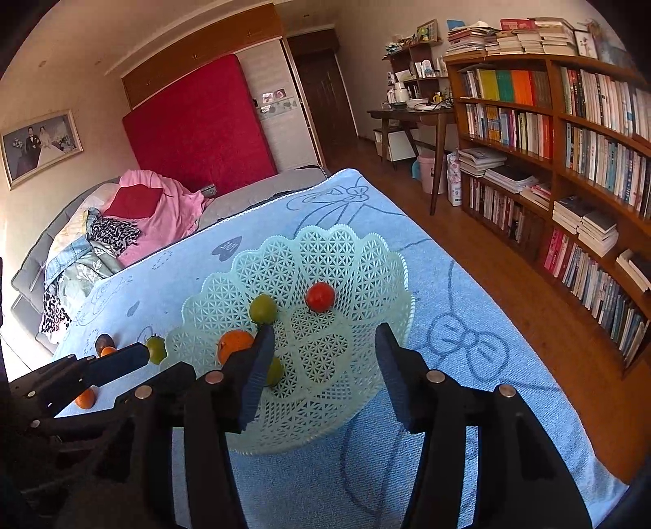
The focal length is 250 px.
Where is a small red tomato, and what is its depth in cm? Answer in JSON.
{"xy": [320, 298], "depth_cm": 22.7}
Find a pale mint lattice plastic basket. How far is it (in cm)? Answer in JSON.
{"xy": [326, 353], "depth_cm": 19.8}
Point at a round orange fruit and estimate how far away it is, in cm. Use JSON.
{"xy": [236, 340], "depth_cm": 20.0}
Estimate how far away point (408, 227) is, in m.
0.322
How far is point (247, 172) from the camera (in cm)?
284.5
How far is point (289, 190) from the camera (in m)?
1.708
